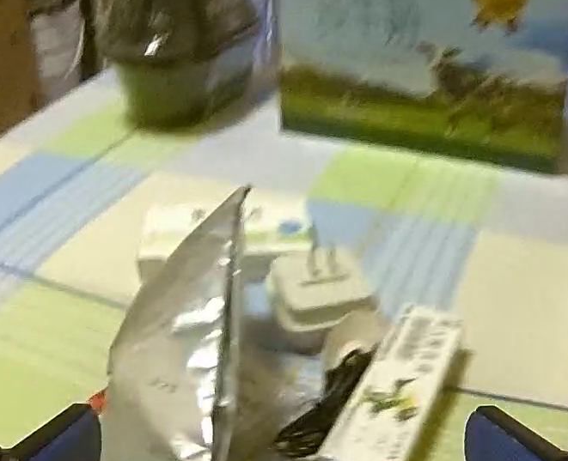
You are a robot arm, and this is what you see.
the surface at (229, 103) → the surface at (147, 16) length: 16.6 centimetres.
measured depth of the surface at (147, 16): 58.5 centimetres.
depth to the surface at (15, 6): 137.6 centimetres.
